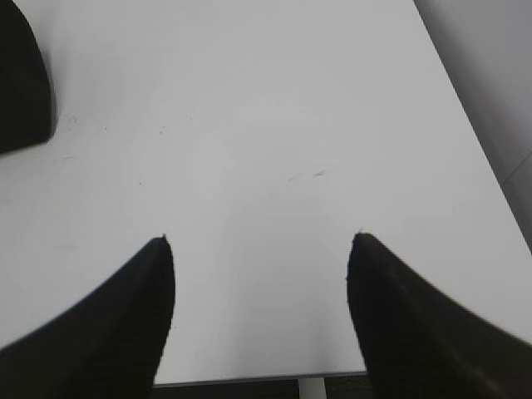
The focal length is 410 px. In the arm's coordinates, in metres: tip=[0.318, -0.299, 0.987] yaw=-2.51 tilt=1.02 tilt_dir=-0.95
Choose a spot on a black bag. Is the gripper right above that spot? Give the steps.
Black bag: pixel (27, 120)
Going straight down, the gripper lands at: (256, 387)
Gap right in the picture ≈ -0.215 m
Gap up in the picture ≈ 0.226 m
Picture right, in the arm's axes = (cos(yaw), sin(yaw)) = (cos(-2.51), sin(-2.51)) = (-0.807, -0.590)
Picture up, in the arm's axes = (-sin(yaw), cos(yaw)) = (0.590, -0.807)
Move = gap right × picture right + gap up × picture up = -0.215 × (-0.807, -0.590) + 0.226 × (0.590, -0.807) = (0.307, -0.056) m
Goal = tip + move = (0.318, -0.299) + (0.307, -0.056) = (0.625, -0.355) m
Distance to move = √(0.307² + (-0.056)²) = 0.312 m
Lined up (within 0.02 m)? 0.312 ≥ 0.02, so no
